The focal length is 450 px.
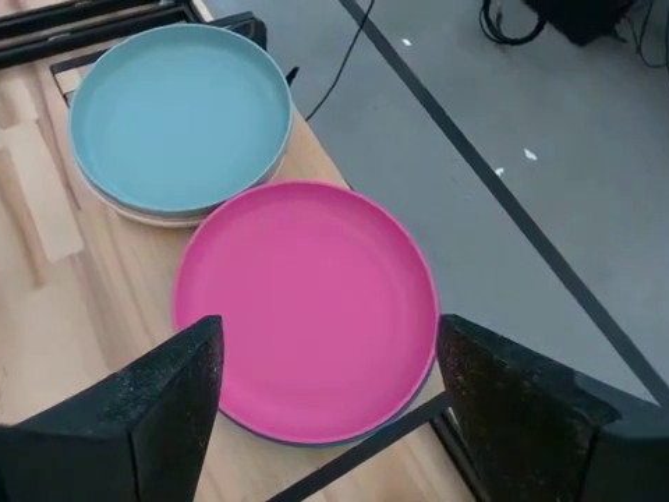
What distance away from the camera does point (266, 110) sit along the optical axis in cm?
40.0

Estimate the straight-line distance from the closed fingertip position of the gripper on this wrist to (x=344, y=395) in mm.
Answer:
230

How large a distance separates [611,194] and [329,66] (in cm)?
126.8

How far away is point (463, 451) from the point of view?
48.8 centimetres

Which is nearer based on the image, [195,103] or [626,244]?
[195,103]

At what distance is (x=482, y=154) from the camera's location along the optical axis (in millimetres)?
1871

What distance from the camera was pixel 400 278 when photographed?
0.370 meters

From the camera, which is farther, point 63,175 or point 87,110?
point 63,175

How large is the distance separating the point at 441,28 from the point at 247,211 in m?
2.155

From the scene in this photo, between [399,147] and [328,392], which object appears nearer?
[328,392]

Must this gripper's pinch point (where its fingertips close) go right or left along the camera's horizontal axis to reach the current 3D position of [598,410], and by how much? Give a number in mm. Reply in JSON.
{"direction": "right", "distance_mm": 36}

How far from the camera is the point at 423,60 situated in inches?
80.69

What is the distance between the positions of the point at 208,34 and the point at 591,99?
2208 mm

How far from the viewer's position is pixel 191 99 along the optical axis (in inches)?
15.74

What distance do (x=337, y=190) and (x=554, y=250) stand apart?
1.574 meters

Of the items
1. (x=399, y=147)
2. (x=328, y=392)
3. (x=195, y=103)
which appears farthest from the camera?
(x=399, y=147)

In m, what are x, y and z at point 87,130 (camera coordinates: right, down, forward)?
(-0.213, -0.104, 0.369)

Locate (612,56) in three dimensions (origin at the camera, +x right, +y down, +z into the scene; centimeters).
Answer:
(134.7, -94.7, 230.2)

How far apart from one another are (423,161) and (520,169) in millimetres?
409

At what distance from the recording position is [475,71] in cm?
207.8

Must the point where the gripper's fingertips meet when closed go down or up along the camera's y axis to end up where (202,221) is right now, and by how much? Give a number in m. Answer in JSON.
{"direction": "up", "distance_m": 0.044}

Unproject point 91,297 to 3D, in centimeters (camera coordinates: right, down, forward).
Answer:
(-27.1, 5.2, 47.7)

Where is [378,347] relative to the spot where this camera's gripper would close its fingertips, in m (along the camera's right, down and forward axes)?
(0.032, 0.055, 0.238)

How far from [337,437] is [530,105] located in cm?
209.2

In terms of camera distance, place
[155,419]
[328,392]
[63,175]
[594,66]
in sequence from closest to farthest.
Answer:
1. [155,419]
2. [328,392]
3. [63,175]
4. [594,66]

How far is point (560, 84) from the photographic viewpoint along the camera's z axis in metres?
2.147

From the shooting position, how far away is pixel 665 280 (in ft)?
5.811
